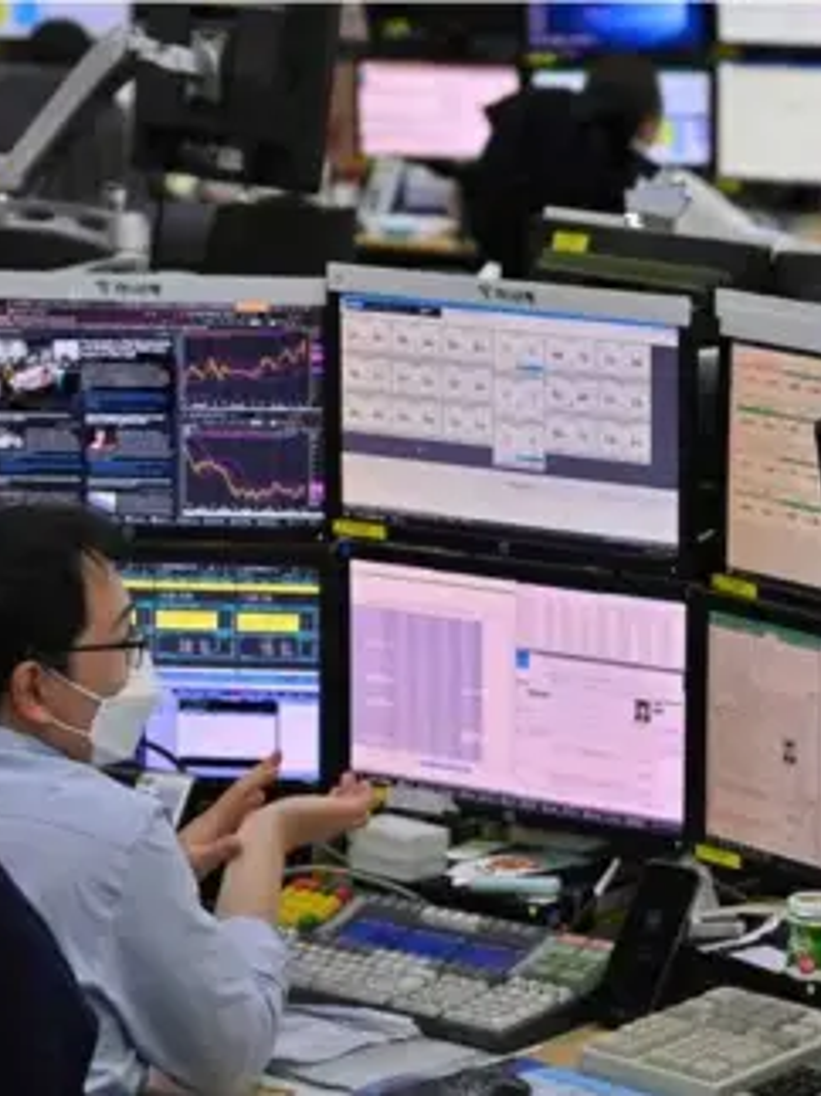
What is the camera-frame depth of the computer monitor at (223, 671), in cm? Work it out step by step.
Opposite edges: (221, 560), (221, 780)
True span parallel to the image plane: about 27.0 cm
Span in pixels = 780 - 560 = 220 px
Focal length: about 3260 px
Distance from the camera = focal length * true span / span in pixels = 3260 * 27.0 / 220 = 400.1 cm
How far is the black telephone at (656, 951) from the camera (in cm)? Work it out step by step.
Opposite edges: (677, 860), (620, 1023)
True span parallel to the image plane: about 18.6 cm
Span in pixels = sqrt((677 - 620)^2 + (1023 - 860)^2) = 173 px
Distance from the camera = focal length * true span / span in pixels = 3260 * 18.6 / 173 = 350.5 cm
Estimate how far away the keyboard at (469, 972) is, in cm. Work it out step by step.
Opposite edges: (289, 941), (585, 1003)
True span parallel to the image plane: about 33.4 cm
Span in pixels = sqrt((585 - 289)^2 + (1003 - 941)^2) = 302 px
Distance from the camera = focal length * true span / span in pixels = 3260 * 33.4 / 302 = 360.5 cm
